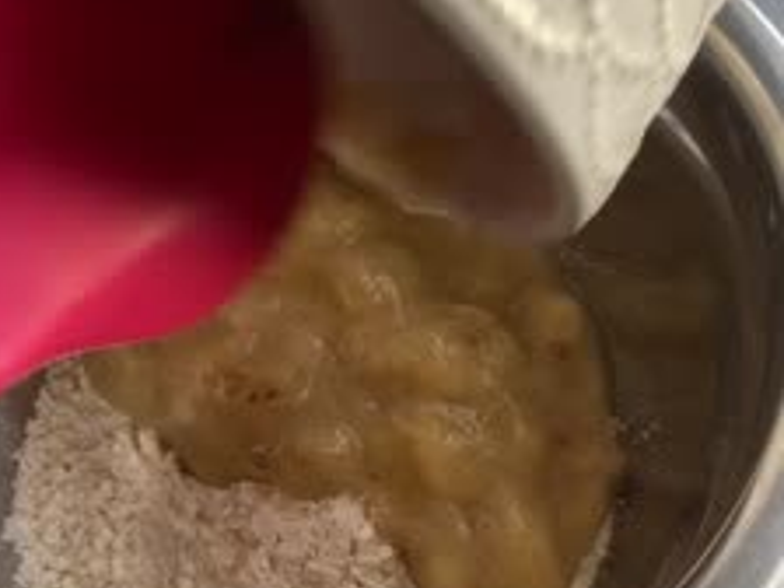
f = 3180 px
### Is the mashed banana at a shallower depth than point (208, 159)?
no

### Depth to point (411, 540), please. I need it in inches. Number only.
26.1

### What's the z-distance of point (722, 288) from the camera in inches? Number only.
25.2

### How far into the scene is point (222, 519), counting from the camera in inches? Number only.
26.9

